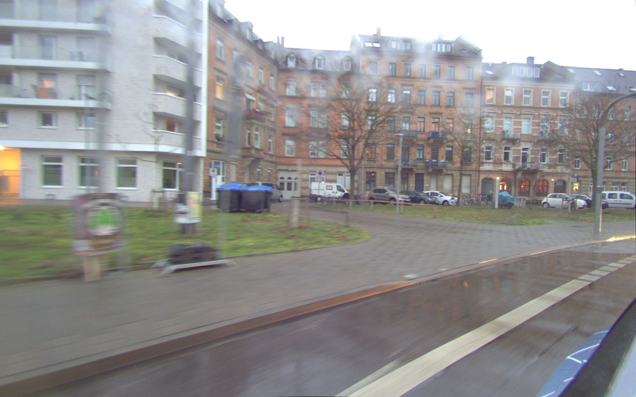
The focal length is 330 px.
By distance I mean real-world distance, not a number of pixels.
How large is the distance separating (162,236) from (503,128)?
45.7m

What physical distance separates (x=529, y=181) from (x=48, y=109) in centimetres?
6256

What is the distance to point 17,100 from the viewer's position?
79.0 ft

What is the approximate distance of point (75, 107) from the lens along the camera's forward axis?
24917mm

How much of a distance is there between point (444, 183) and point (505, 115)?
11.9m

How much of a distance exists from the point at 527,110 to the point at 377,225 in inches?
1621

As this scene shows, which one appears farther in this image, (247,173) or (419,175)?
(419,175)

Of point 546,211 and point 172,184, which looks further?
point 172,184

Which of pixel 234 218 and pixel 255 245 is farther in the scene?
pixel 234 218

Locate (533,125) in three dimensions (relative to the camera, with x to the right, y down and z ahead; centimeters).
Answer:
(2902, -883, 4347)

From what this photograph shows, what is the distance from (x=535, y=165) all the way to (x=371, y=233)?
43014 millimetres

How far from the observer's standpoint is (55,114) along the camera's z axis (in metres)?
25.1

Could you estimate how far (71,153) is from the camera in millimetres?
25411

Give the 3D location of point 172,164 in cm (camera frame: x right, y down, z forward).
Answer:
(-1358, -276, 3164)

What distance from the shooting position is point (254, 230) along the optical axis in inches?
416

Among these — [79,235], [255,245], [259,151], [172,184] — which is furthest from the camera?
[259,151]

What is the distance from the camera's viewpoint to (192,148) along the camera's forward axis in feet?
31.4

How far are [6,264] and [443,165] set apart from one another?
42.2 m

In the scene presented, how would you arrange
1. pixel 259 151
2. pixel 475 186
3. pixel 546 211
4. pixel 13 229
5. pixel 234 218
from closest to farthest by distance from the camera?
pixel 13 229, pixel 234 218, pixel 546 211, pixel 259 151, pixel 475 186

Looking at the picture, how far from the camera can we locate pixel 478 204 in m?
29.0

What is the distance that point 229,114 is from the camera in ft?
20.7

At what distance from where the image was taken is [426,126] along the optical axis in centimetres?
4233

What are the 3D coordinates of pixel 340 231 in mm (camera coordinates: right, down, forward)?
(880, 1176, 10940)
